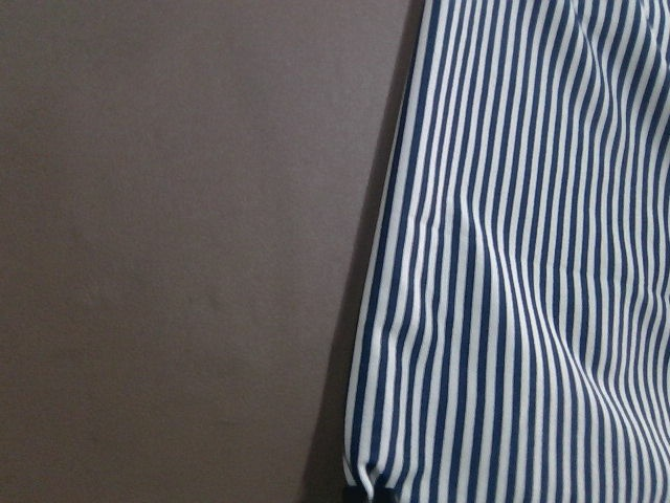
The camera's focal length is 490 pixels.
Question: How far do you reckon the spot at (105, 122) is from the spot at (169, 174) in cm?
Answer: 2.4 centimeters.

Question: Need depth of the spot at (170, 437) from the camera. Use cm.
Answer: 14.6 centimeters.

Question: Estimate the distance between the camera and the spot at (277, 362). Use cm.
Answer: 15.9 centimeters.

